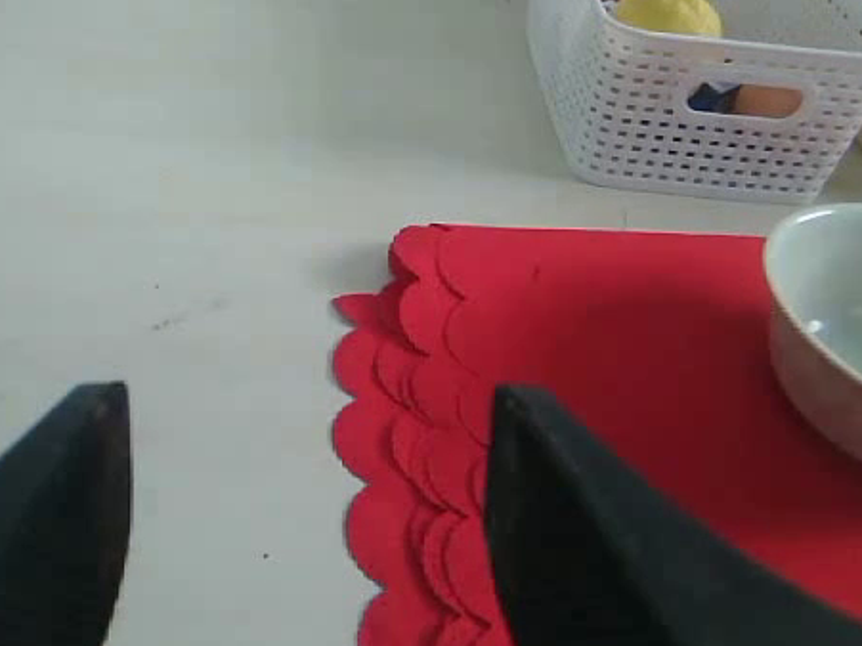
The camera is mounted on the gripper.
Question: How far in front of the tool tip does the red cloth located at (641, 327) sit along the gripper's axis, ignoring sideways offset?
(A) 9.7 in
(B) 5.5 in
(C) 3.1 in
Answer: (A) 9.7 in

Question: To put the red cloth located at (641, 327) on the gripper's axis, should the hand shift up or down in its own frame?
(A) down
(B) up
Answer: (A) down

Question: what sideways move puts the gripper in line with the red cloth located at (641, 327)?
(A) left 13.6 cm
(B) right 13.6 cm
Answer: (B) right 13.6 cm

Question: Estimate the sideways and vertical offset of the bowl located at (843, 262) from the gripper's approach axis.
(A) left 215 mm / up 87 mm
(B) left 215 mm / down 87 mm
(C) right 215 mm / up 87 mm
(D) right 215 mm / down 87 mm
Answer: (D) right 215 mm / down 87 mm

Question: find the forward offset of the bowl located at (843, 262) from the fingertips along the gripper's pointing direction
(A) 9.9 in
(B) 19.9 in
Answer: (A) 9.9 in

